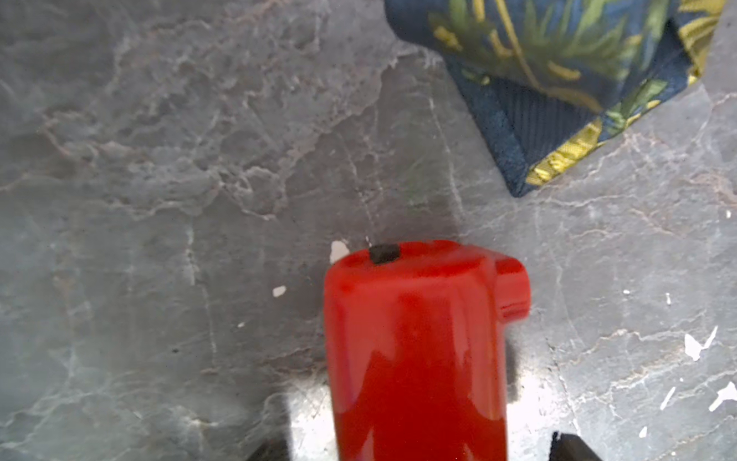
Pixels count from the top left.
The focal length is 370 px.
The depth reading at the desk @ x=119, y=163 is 8.2 centimeters.
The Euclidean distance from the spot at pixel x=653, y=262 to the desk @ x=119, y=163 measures 12.7 centimeters.
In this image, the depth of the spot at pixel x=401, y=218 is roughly 8.6 centimeters.
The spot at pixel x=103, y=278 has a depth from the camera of 8.6 centimeters.
